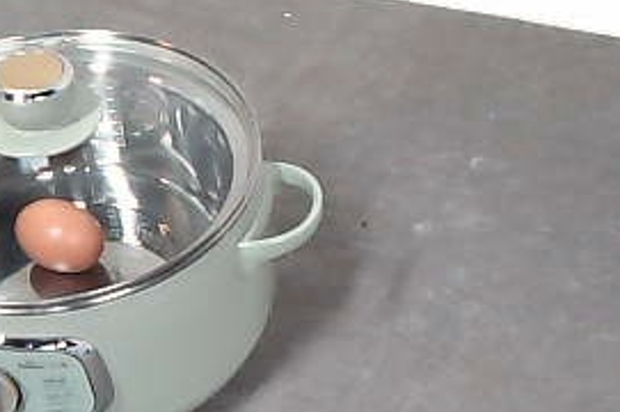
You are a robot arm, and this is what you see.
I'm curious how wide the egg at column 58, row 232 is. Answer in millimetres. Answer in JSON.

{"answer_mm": 52}

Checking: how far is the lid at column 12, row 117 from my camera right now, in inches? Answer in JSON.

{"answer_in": 21.1}

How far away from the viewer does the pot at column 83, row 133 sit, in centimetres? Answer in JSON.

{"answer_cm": 54.2}

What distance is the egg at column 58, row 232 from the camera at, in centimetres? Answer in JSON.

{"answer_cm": 60.8}

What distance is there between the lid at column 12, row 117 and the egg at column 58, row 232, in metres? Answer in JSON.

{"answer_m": 0.089}

